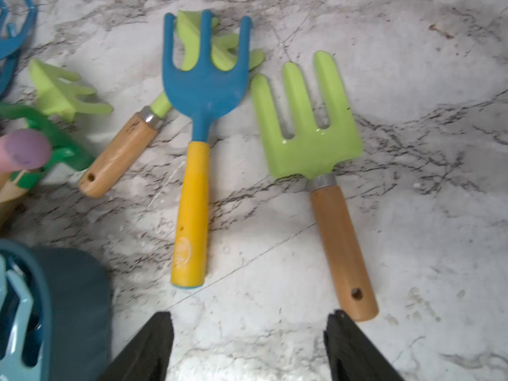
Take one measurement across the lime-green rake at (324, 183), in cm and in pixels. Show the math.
Actual size ~ 18.3 cm
Opposite edges: (285, 64), (369, 319)
Size in pixels = sqrt((369 - 285)**2 + (319 - 64)**2) = 268 px
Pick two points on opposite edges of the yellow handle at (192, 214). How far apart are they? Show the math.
Actual size ~ 2.2 cm
Opposite edges: (178, 213), (208, 216)
Size in pixels = sqrt((208 - 178)**2 + (216 - 213)**2) = 30 px
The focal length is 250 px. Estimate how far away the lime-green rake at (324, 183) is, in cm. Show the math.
Distance = focal length * actual size / size in pixels = 250 * 18.3 / 268 = 17.1 cm
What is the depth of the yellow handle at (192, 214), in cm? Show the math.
Distance = focal length * actual size / size in pixels = 250 * 2.2 / 30 = 18.3 cm
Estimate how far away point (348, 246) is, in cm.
16.0
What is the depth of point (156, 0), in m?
0.253
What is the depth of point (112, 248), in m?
0.222
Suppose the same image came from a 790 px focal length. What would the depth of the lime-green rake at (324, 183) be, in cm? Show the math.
Distance = focal length * actual size / size in pixels = 790 * 18.3 / 268 = 53.9 cm
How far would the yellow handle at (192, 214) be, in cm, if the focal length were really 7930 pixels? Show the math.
Distance = focal length * actual size / size in pixels = 7930 * 2.2 / 30 = 581.5 cm
